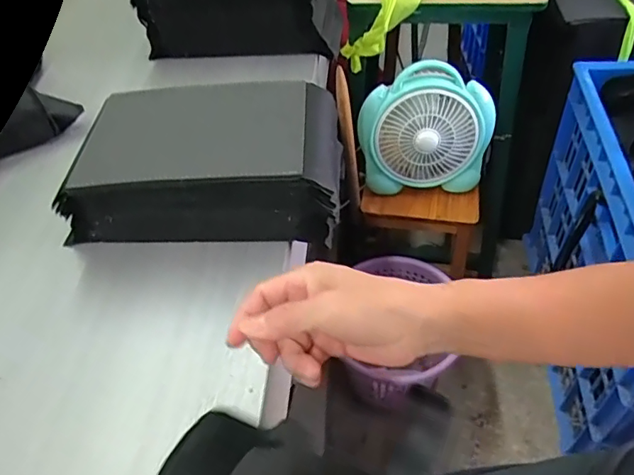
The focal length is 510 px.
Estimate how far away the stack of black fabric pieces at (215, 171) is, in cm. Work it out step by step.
Edge pixels: (56, 193), (340, 191)
Physical span ~ 30.3 cm
Span in pixels = sqrt((340 - 56)**2 + (193 - 191)**2) = 284 px
Depth = focal length * physical span / span in pixels = 510 * 30.3 / 284 = 54.4 cm
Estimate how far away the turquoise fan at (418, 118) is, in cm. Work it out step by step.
Edge pixels: (357, 125), (495, 125)
Physical span ~ 25.9 cm
Span in pixels = 495 - 357 = 138 px
Depth = focal length * physical span / span in pixels = 510 * 25.9 / 138 = 95.7 cm
